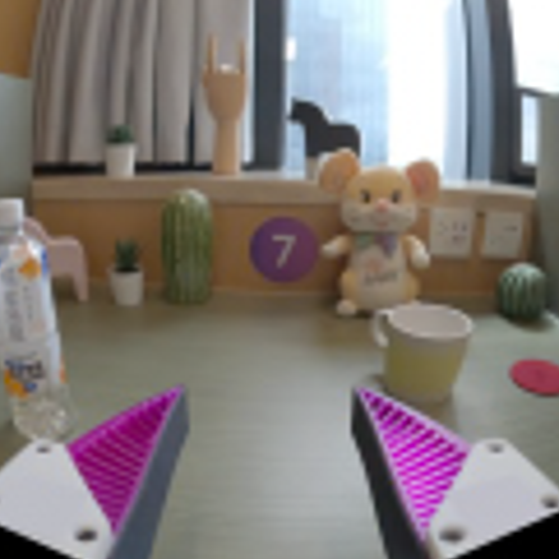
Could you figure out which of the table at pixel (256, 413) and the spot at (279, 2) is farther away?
the spot at (279, 2)
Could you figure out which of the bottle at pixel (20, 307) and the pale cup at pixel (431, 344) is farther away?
the pale cup
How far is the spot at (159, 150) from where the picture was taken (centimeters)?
91.9 centimeters
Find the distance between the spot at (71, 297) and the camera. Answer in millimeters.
650 millimeters
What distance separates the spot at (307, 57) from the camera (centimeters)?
115.2 centimeters
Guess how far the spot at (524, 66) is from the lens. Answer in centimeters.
109.6 centimeters
